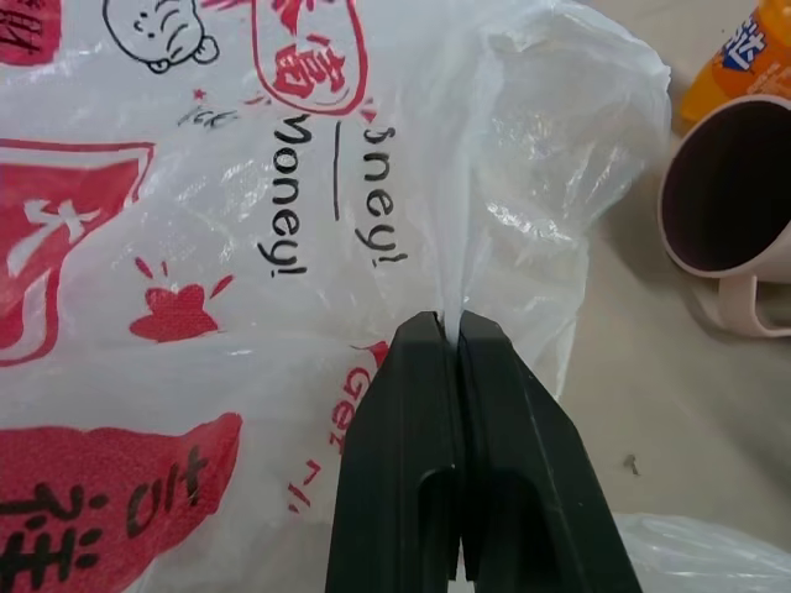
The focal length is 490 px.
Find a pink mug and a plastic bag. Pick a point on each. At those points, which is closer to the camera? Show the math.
Pink mug: at (705, 176), depth ~ 23.1 cm
Plastic bag: at (267, 167), depth ~ 13.7 cm
Comparison: 13.7 < 23.1
Closer: plastic bag
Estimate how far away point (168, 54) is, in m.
0.148
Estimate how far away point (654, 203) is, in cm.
25.1
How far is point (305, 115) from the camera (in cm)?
14.5
